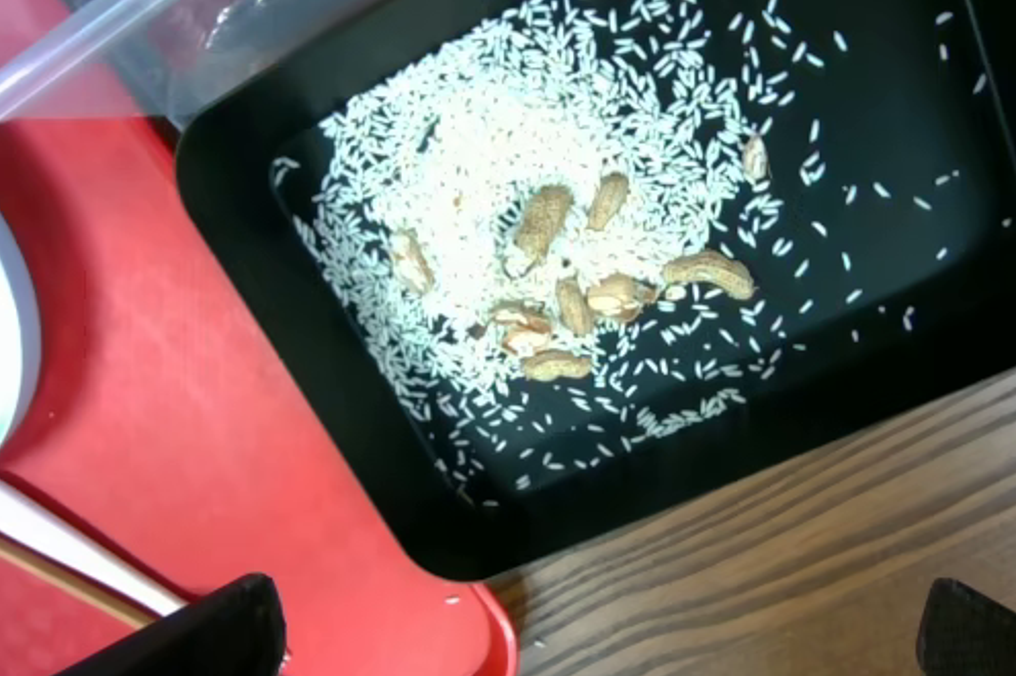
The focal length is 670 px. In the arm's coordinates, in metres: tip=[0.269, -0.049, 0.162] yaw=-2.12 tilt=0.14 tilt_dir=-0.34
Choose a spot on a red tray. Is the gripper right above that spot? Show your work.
Red tray: at (171, 447)
Spot straight below the gripper: (615, 331)
Gap right in the picture ≈ -0.191 m
Gap up in the picture ≈ -0.056 m
Picture right, in the arm's axes = (cos(yaw), sin(yaw)) = (cos(-2.12), sin(-2.12)) = (-0.522, -0.853)
Picture up, in the arm's axes = (-sin(yaw), cos(yaw)) = (0.853, -0.522)
Move = gap right × picture right + gap up × picture up = -0.191 × (-0.522, -0.853) + (-0.056) × (0.853, -0.522) = (0.052, 0.192) m
Goal = tip + move = (0.269, -0.049) + (0.052, 0.192) = (0.321, 0.143) m
Length of the move = √(0.052² + 0.192²) = 0.199 m
Lined up (within 0.02 m)? 0.199 ≥ 0.02, so no
